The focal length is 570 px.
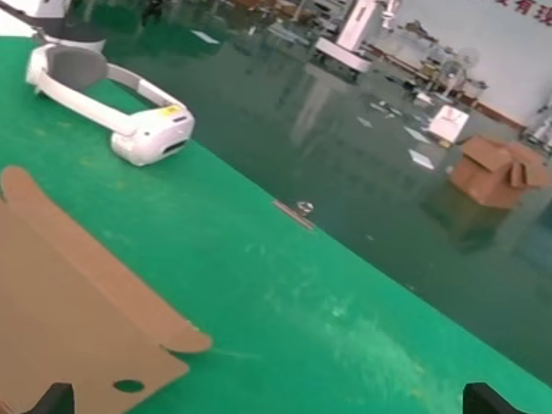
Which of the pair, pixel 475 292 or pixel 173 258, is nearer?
pixel 173 258

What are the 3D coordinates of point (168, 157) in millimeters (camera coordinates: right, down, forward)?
(-160, -74, 830)

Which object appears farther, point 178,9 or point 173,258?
point 178,9

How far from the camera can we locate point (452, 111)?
4.54m

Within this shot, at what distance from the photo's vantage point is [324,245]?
0.82 m

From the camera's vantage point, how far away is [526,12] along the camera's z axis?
5.66m

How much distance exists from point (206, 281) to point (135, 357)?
168 mm

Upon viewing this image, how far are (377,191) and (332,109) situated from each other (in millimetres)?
1158

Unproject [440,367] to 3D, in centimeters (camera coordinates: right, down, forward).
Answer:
(19.3, 18.9, 69.2)

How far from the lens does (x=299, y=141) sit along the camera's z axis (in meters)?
3.40

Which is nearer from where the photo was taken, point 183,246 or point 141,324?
point 141,324

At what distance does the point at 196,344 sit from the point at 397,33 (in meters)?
6.02

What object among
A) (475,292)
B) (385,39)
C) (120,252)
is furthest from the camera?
(385,39)

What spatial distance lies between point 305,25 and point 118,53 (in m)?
3.24

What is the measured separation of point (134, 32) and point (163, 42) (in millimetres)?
214

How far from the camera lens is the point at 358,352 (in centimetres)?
64.3

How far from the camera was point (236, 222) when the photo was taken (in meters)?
0.77

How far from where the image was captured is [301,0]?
6070 mm

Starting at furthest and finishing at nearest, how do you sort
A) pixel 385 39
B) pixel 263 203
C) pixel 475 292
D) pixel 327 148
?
pixel 385 39 > pixel 327 148 > pixel 475 292 > pixel 263 203

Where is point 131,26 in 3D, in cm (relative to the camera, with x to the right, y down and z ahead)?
(-105.4, -131.6, 397.7)

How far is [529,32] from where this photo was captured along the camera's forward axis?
568.2 centimetres

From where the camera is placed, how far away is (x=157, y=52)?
146.91 inches

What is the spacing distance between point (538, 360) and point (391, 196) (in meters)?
1.16
